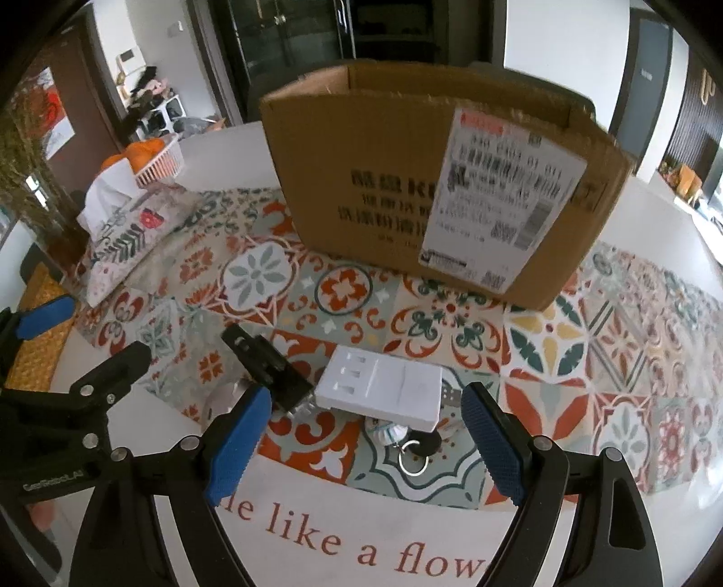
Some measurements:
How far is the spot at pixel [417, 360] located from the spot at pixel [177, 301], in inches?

approximately 10.0 inches

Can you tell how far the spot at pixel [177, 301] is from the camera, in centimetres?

approximately 25.4 centimetres

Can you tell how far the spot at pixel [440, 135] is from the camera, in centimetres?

approximately 12.2 centimetres

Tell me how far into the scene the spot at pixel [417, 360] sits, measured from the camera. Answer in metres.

approximately 0.202 metres

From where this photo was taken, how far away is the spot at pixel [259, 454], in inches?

approximately 6.9 inches

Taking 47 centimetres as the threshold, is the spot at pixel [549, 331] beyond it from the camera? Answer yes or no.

no

